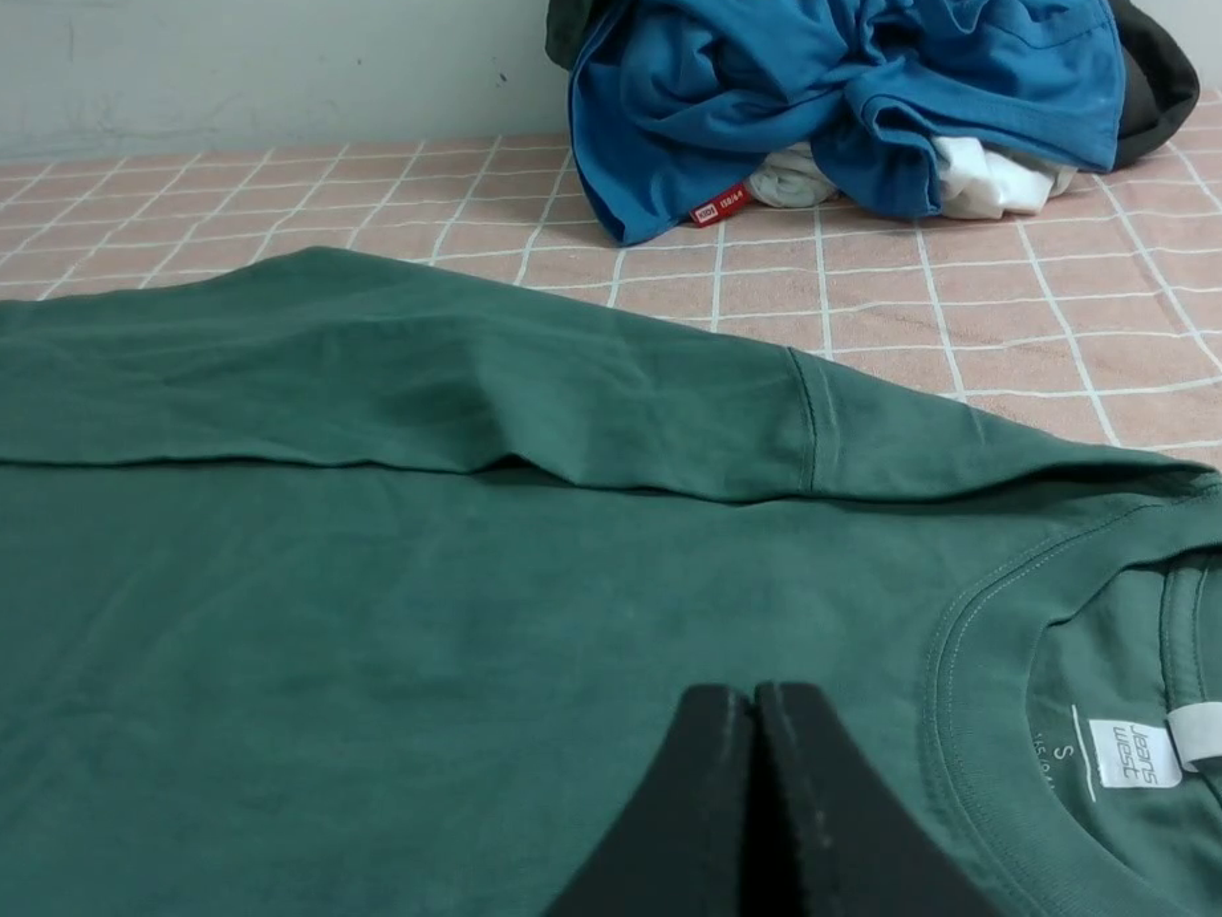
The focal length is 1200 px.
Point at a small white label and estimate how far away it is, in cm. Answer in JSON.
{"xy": [1133, 746], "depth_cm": 30.7}
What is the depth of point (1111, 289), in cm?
51.7
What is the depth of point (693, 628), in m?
0.357
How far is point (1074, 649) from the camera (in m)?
0.338
